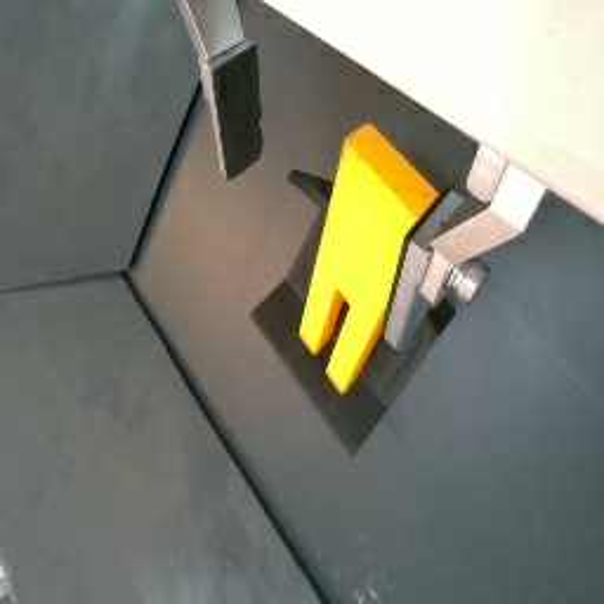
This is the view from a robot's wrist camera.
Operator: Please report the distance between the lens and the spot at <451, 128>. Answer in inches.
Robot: about 10 inches
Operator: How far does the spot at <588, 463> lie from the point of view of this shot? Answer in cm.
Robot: about 23 centimeters
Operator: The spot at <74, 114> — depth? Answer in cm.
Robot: about 36 centimeters
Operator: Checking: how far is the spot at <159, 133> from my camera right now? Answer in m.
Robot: about 0.37 meters
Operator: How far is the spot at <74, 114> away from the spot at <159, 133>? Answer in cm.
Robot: about 8 centimeters
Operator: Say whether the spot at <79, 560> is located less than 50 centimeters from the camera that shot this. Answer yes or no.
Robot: yes
